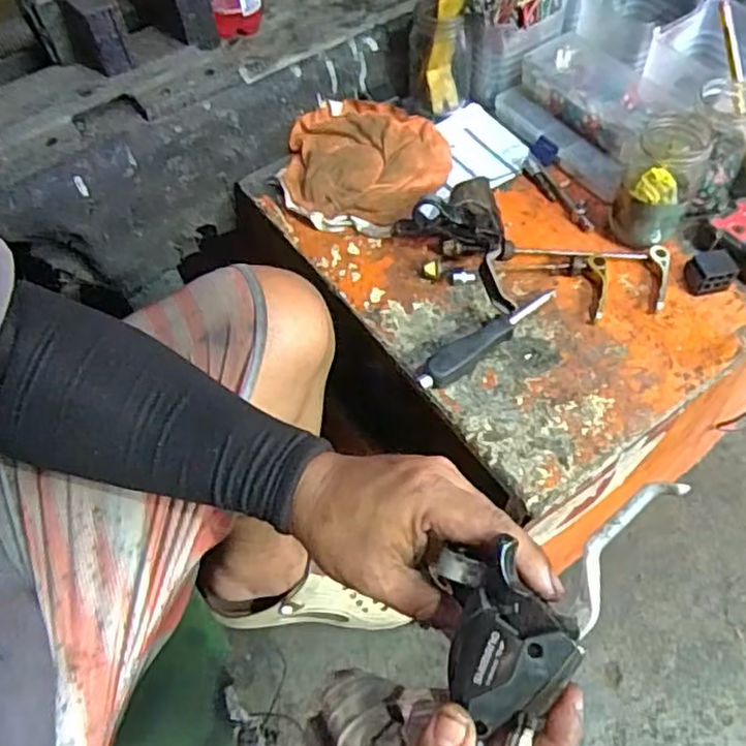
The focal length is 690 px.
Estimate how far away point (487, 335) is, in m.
0.555
